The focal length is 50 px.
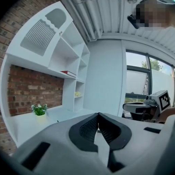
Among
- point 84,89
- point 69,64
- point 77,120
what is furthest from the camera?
point 84,89

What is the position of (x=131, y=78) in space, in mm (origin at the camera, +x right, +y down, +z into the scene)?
(1260, -272, 1178)

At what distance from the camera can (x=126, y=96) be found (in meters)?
1.180

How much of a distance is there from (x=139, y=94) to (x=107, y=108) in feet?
3.486

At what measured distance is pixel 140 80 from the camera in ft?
3.445

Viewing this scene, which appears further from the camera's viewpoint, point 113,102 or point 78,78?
point 113,102

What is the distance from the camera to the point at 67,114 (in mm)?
592

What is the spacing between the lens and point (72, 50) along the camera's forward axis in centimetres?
55.4

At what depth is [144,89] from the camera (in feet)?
3.279

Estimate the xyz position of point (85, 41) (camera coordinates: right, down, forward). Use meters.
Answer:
(-0.101, -1.423, 1.308)

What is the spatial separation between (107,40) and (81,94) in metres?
1.743

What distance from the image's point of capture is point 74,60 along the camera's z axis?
2.382 ft

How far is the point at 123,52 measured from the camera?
1005 millimetres

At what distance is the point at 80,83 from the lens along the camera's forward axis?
3.230 ft

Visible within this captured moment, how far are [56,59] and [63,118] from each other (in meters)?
0.723

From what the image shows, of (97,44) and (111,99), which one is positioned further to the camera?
(97,44)

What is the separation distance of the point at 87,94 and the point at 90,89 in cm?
13.8
